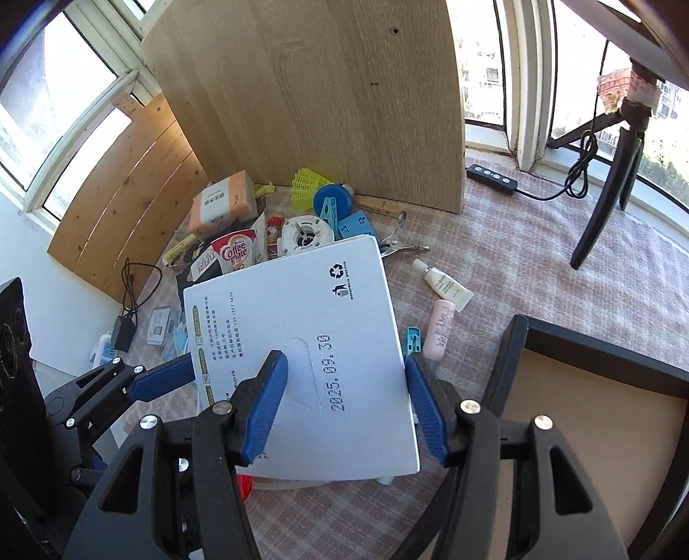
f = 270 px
(1) 300 mm: is the white pack located at (297, 345) farther than that from the camera? Yes or no? Don't guess: give "null" if it isn't shown.
Solution: No.
(2) For the surface at (243, 375) and the surface at (158, 431), which is farther from the camera? Reply in plain English.
Solution: Between the surface at (158, 431) and the surface at (243, 375), the one that lies farther from the camera is the surface at (243, 375).
(3) The checked cloth located at (538, 259) is it farther from camera than the surface at (386, 346)? Yes or no? Don't guess: give "null" if it isn't shown.
Solution: Yes.
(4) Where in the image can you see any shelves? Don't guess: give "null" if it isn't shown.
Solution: null
